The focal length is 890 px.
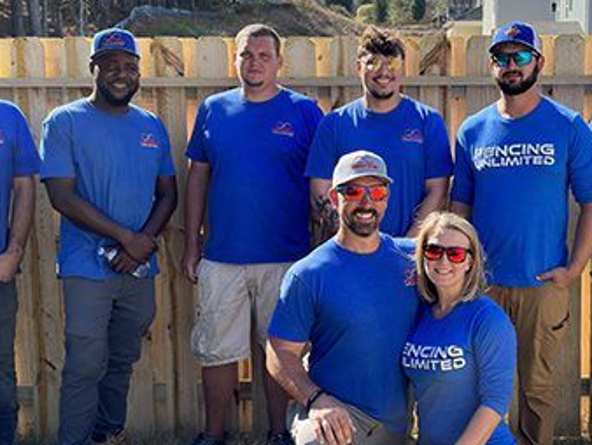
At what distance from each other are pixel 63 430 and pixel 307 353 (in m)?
1.41

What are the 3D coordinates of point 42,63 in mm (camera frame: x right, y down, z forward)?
(-1239, -788, 4669)

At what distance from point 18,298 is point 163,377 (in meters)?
0.82

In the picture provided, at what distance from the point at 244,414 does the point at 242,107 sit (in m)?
1.64

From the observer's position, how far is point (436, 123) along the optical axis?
386 cm

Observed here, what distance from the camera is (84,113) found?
4097mm

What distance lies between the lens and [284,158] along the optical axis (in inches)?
162

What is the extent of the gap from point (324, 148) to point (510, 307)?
107 cm

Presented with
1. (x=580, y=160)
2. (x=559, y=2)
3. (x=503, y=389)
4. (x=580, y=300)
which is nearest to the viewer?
(x=503, y=389)

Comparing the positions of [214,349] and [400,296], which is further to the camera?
[214,349]

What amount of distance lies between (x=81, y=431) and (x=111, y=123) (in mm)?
1376

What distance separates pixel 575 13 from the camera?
33.3 m

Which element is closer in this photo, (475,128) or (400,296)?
(400,296)

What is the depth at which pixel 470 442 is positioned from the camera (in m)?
2.90

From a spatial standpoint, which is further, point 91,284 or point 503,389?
point 91,284

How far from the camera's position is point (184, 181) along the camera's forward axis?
458 centimetres

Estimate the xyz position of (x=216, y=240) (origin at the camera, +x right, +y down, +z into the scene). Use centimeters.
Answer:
(-36, 9, 425)

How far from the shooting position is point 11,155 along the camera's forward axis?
4155 millimetres

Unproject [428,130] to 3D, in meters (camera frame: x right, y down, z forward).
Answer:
(0.58, -0.40, 3.84)

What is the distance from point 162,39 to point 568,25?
30.6 m

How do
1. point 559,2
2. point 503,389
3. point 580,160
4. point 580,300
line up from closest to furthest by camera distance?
point 503,389 → point 580,160 → point 580,300 → point 559,2

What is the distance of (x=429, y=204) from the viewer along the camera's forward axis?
384cm

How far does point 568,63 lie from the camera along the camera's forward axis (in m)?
4.26
